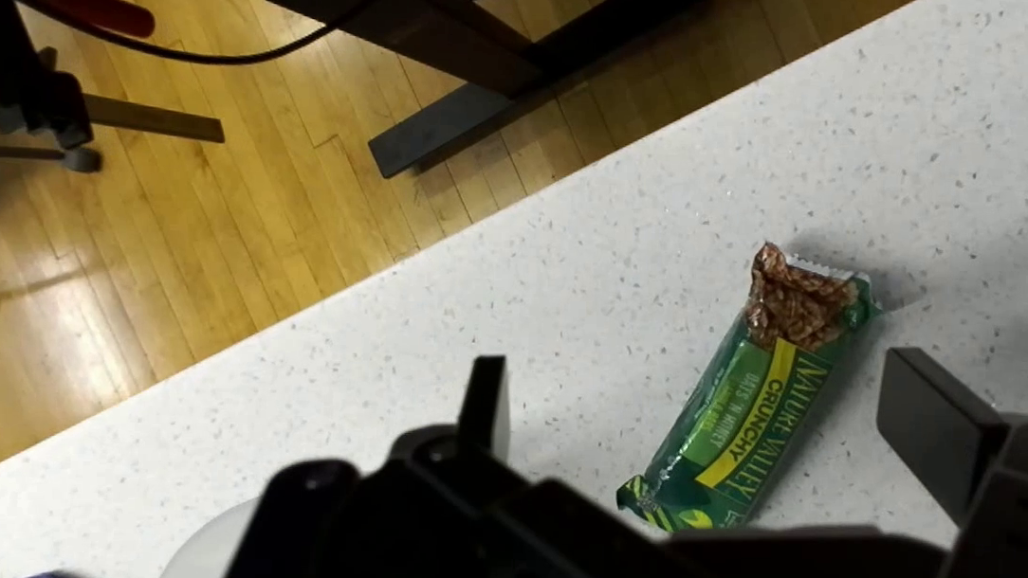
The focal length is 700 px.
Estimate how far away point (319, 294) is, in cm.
146.6
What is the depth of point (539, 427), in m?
0.327
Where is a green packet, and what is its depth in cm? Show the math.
Position in the image: (716, 461)
Endpoints: (704, 370), (802, 427)
Size in the image = √((802 − 704)² + (427 − 370)²) = 113 px
Real size ≈ 4.4 cm
Distance from the camera = focal length × real size / size in the image = 700 × 4.4 / 113 = 27.3 cm
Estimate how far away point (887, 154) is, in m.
0.279
